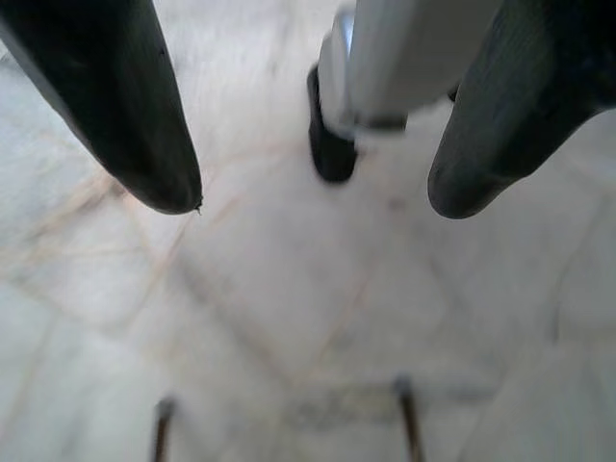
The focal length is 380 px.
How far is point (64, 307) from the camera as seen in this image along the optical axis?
0.589 meters

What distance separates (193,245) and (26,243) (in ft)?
0.822

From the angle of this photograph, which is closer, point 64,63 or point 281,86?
point 64,63

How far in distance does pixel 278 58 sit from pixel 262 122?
10.0cm

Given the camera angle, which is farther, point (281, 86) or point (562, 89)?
point (281, 86)

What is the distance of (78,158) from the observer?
22.59 inches

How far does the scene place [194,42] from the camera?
1.873 feet

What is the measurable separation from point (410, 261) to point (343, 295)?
0.126 m

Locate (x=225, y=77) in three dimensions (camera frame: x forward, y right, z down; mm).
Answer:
(579, -124, -244)

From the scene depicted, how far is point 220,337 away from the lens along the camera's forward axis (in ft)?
2.029

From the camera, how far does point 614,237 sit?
2.365 feet

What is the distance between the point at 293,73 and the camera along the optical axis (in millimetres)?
585

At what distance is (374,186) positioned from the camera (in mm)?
617

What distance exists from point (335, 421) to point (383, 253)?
0.976ft

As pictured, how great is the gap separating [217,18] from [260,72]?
10.1 cm

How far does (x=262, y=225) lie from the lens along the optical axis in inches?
23.91

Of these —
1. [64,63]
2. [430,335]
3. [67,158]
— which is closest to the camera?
[64,63]

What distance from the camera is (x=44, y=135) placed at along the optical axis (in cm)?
56.8

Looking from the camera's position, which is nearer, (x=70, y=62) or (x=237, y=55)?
(x=70, y=62)

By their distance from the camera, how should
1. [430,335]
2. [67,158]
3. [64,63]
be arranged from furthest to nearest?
[430,335] → [67,158] → [64,63]

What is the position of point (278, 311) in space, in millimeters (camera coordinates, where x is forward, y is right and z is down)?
(623, -47, 120)

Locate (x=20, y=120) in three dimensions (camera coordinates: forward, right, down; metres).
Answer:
(0.565, -0.428, -0.174)

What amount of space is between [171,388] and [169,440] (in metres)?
0.088
